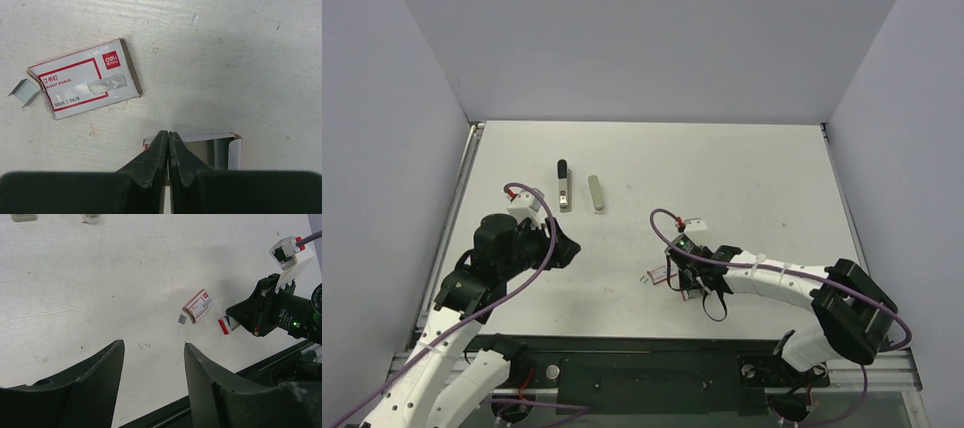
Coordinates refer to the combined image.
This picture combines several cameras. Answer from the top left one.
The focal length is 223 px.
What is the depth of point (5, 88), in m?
0.16
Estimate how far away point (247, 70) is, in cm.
15.1
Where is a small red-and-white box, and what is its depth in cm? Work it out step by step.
Location: (85, 86)
Endpoints: (46, 93), (132, 66)
Apparent size = √((132 - 46)² + (93 - 66)²) = 90 px
Actual size ≈ 6.2 cm
Distance from the camera = focal length · actual size / apparent size = 223 · 6.2 / 90 = 15.4 cm
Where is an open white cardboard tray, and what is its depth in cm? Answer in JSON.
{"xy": [234, 155], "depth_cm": 16.7}
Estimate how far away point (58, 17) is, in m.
0.14
